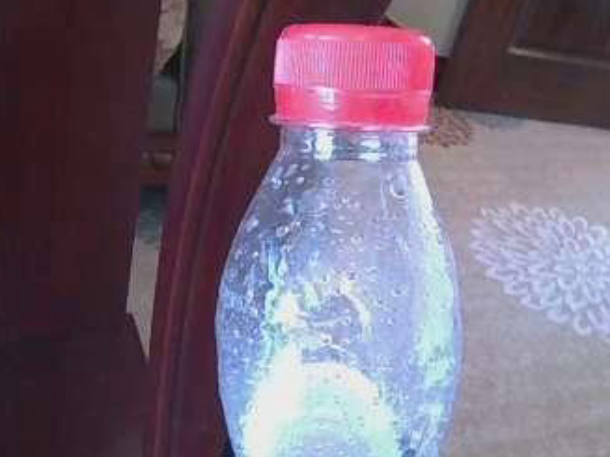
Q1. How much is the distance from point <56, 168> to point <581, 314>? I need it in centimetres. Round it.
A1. 90 centimetres or so.

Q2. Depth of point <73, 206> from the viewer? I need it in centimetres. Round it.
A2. Somewhere near 75 centimetres.

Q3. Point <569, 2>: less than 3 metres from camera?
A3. Yes.

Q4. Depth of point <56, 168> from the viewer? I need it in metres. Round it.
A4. Approximately 0.73 metres.

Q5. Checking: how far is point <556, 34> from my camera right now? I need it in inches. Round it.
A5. Looks like 74 inches.

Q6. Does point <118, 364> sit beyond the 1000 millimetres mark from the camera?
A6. No.

